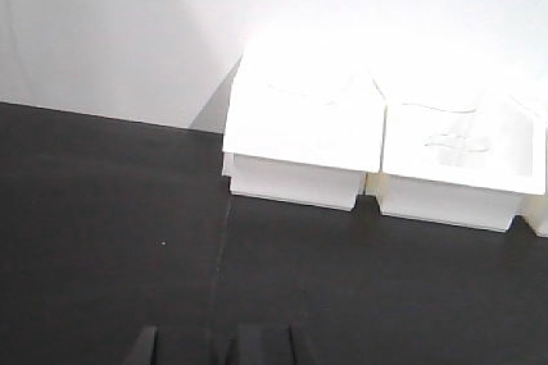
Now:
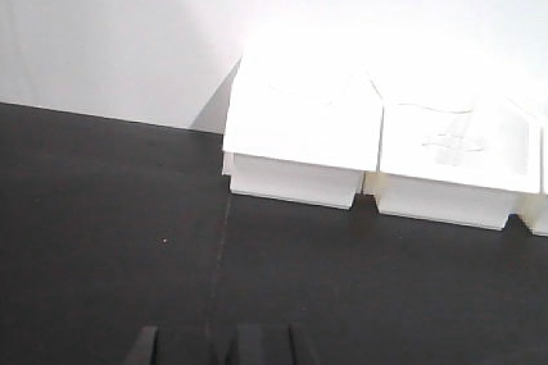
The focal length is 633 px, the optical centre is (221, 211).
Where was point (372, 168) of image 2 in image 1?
[374, 169]
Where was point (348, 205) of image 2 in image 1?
[350, 207]
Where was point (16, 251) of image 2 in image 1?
[11, 254]
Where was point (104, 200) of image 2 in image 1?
[102, 201]
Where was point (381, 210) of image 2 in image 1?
[384, 212]
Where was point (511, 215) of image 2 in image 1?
[516, 217]
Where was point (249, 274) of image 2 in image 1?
[249, 278]
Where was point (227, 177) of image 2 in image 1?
[227, 178]
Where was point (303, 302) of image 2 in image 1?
[304, 307]
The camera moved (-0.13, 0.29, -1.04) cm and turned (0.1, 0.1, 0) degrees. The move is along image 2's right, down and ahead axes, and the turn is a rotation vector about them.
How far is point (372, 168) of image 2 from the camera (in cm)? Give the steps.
Match in image 1: (374, 169)
Lens distortion: small
Without the rotation = (374, 169) rotated by (-0.1, -0.1, 0) degrees = (373, 170)
Shift in y = 170 - 168 = 2 px, too small to triangulate
Depth: about 63.2 cm
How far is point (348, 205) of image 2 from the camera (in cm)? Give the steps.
Match in image 1: (350, 207)
Lens distortion: small
Without the rotation = (350, 207) rotated by (-0.1, -0.1, 0) degrees = (349, 208)
Shift in y = 208 - 205 = 3 px, too small to triangulate
Depth: about 67.0 cm
